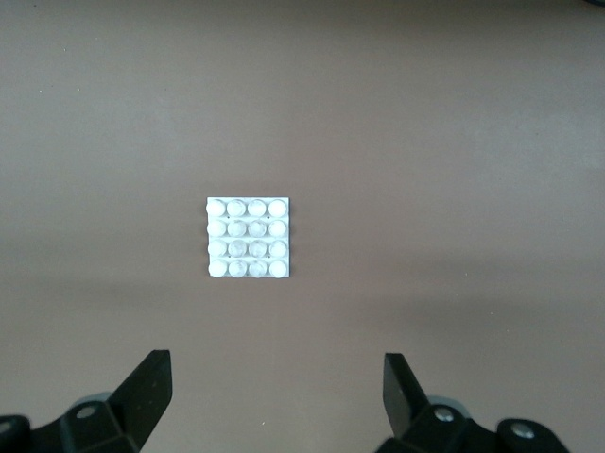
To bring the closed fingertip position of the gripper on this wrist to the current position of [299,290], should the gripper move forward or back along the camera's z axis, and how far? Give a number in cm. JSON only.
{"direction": "forward", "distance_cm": 42.7}

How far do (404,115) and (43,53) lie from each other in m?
0.556

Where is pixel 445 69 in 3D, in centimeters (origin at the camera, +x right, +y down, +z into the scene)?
(20.8, -23.5, 53.7)

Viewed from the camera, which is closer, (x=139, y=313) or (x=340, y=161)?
(x=340, y=161)

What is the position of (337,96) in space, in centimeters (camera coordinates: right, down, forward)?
(4.8, -19.7, 54.8)

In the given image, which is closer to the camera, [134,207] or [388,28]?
[388,28]

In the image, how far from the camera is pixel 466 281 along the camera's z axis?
578 mm

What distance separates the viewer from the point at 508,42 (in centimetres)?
52.9

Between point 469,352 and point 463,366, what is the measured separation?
0.026m

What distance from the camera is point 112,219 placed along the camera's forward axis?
585 millimetres

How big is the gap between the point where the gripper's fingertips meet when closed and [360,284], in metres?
0.435

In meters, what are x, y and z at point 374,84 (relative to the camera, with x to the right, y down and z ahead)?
(0.104, -0.214, 0.544)

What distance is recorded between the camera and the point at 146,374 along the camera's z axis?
0.128m

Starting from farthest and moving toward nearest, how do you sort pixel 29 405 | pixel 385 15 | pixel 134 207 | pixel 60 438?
pixel 29 405 → pixel 134 207 → pixel 385 15 → pixel 60 438

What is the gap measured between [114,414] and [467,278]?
0.564 m

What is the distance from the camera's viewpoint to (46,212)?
58.7 centimetres

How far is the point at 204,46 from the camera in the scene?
21.44 inches

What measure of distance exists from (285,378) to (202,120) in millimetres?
441

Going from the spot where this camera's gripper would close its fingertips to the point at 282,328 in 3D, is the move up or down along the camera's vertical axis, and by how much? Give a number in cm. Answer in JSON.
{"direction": "down", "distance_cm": 10.6}

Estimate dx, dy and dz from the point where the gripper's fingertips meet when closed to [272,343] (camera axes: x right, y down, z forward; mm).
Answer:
(-42, 131, 441)

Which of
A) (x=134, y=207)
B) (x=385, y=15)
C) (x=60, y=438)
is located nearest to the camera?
(x=60, y=438)

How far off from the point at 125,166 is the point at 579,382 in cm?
81.1

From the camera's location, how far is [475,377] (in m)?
0.599

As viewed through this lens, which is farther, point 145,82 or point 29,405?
point 29,405

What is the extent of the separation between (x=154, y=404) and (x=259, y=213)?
436 mm

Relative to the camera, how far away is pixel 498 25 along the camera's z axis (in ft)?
1.728

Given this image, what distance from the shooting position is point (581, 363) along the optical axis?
589 mm
